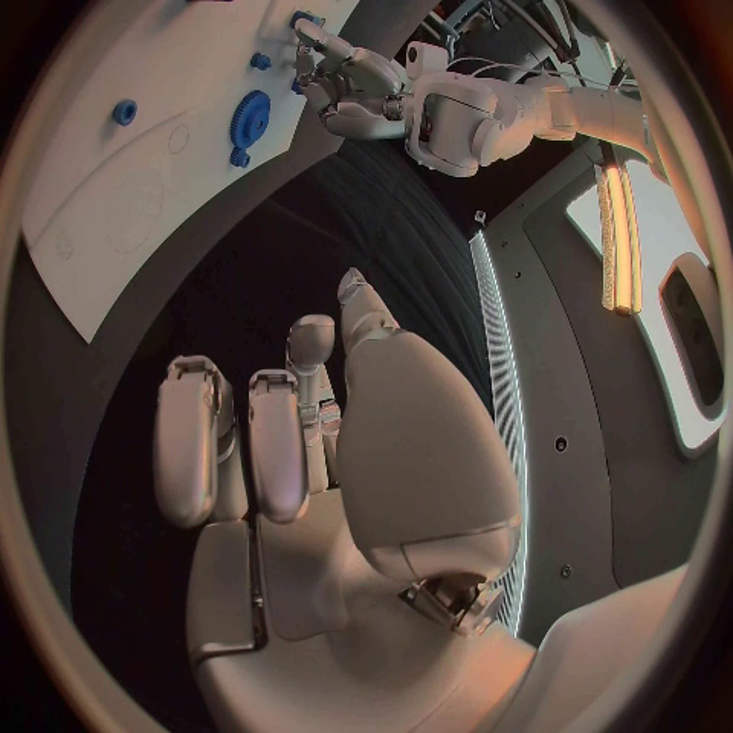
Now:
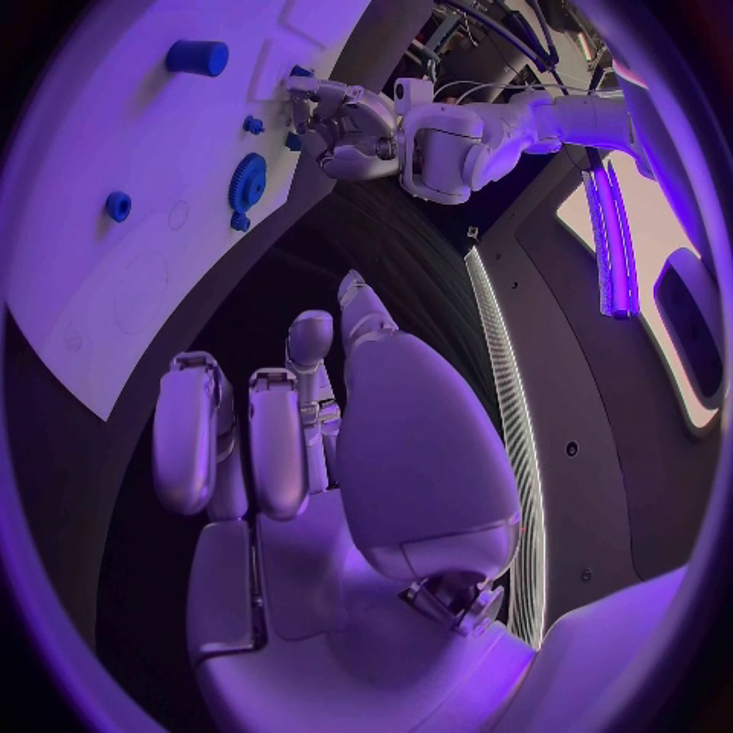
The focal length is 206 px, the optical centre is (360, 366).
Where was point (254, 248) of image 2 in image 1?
[254, 191]
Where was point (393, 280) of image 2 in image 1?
[395, 250]
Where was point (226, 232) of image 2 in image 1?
[225, 167]
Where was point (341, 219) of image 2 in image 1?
[346, 184]
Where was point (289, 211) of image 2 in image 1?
[292, 160]
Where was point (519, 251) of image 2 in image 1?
[526, 242]
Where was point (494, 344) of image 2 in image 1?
[492, 331]
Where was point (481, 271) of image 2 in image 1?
[485, 256]
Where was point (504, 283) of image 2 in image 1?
[508, 272]
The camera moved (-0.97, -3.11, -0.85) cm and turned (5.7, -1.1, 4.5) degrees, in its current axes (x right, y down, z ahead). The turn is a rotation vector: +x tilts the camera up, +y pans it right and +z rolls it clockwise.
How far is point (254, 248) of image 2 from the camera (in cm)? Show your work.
Match in image 1: (254, 191)
Lens distortion: too large to triangulate
Estimated depth: about 32.9 cm
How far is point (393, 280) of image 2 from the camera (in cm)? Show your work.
Match in image 1: (395, 250)
Lens distortion: too large to triangulate
Estimated depth: about 115.3 cm
